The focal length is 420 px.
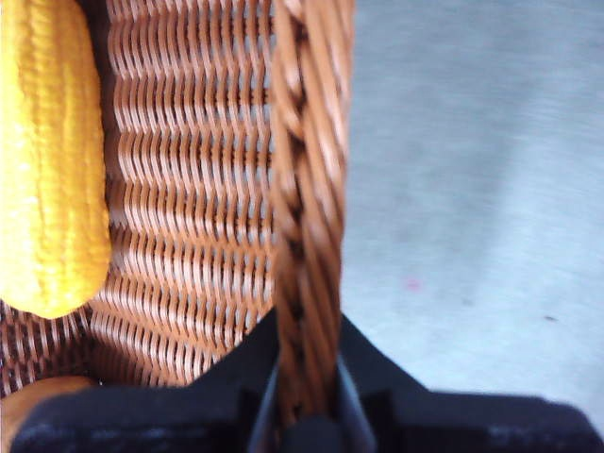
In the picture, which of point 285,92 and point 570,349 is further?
point 570,349

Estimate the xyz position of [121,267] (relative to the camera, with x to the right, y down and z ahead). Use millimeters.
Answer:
(-96, 22, 218)

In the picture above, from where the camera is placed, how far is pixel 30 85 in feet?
0.60

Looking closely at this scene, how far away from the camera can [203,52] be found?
0.608 feet

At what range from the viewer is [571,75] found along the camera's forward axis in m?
0.26

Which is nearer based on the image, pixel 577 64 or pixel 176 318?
pixel 176 318

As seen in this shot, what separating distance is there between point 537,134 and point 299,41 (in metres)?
0.23

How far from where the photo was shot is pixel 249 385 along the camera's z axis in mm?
79

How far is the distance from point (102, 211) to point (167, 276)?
0.05 metres

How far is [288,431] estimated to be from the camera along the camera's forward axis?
76 millimetres

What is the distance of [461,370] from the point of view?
30.1 centimetres

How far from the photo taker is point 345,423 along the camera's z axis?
0.264ft

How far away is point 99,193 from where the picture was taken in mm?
213

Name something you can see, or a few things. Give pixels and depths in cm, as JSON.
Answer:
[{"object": "yellow corn cob", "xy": [47, 152], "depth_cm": 19.0}]

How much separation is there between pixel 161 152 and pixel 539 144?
0.736 feet

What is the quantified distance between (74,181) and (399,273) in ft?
0.67

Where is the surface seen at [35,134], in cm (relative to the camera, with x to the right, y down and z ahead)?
(-11.9, -4.0, 18.6)
